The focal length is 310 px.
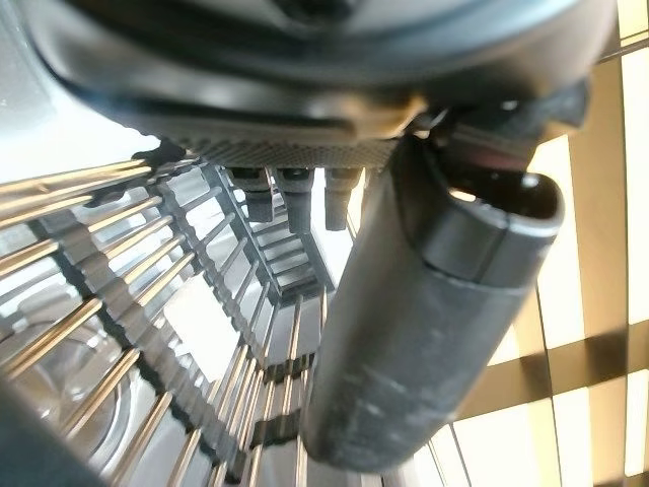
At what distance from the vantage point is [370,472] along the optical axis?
0.08 meters

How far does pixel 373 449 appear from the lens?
0.07 metres

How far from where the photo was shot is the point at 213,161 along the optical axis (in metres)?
0.08

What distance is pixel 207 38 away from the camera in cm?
4.2

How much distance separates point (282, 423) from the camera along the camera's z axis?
21.8 centimetres

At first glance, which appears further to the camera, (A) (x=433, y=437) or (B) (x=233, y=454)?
(B) (x=233, y=454)

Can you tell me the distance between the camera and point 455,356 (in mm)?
55

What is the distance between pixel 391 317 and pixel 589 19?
0.05 m

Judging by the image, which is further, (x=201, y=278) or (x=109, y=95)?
(x=201, y=278)

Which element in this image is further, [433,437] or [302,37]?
[433,437]

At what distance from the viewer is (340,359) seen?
67mm

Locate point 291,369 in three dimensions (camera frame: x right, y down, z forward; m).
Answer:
(-0.039, 0.095, 0.258)

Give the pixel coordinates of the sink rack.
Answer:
(152, 335)

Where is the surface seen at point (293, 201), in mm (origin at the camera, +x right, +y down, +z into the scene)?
(-22, -26, 149)

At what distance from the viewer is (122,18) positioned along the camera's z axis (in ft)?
0.14

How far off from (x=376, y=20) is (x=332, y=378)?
66 millimetres

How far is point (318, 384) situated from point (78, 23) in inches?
3.09

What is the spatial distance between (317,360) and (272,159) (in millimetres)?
51
